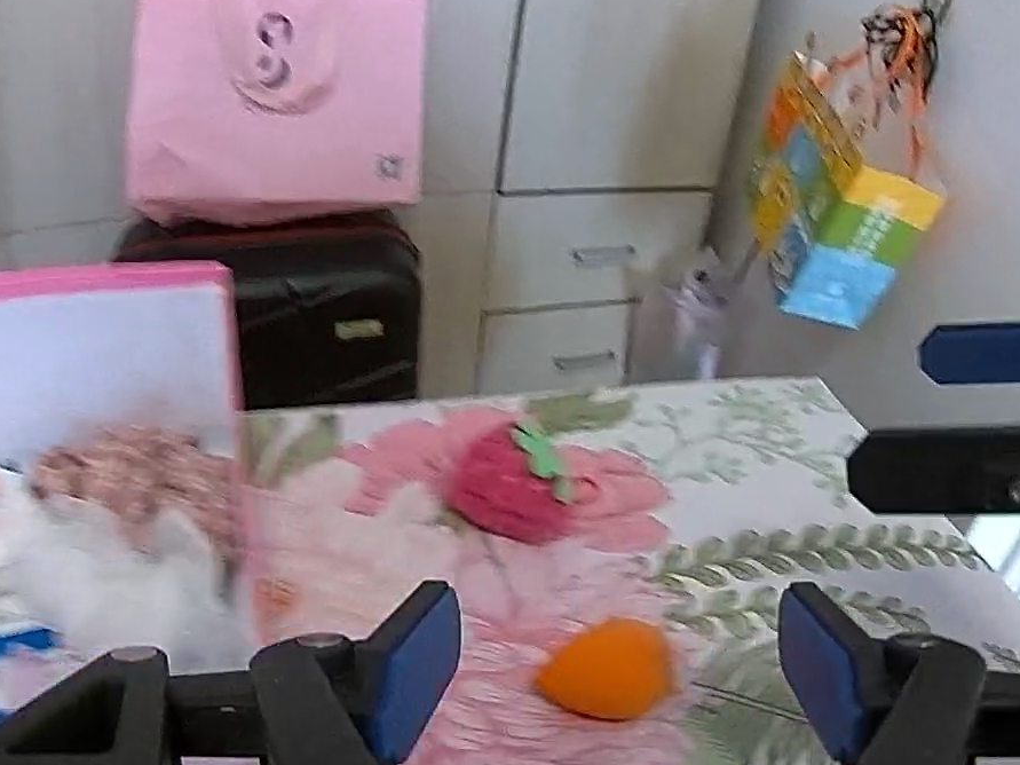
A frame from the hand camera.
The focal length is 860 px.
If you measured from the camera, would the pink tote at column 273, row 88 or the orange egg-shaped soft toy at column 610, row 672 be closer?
The orange egg-shaped soft toy is in front.
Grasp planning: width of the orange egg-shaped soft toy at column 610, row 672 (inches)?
About 1.9 in, judging by the image.
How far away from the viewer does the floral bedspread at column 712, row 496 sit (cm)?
It's 44.9 cm away.
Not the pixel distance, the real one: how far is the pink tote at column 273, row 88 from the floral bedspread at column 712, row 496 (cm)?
About 62.8 cm apart.
